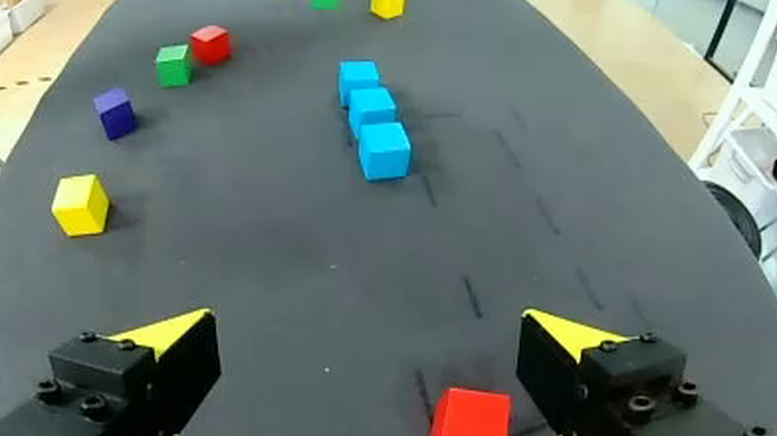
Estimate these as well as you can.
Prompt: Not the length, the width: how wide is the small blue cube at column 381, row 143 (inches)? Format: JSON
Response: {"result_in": 1.4}

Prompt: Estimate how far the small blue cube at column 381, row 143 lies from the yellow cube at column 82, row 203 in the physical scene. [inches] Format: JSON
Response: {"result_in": 8.3}

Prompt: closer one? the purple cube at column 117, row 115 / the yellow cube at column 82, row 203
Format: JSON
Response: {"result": "yellow cube"}

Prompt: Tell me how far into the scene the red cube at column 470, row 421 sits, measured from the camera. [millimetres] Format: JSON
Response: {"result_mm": 160}

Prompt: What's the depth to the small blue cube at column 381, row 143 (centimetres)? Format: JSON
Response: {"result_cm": 29.2}

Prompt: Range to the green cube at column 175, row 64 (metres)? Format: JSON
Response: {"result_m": 0.359}

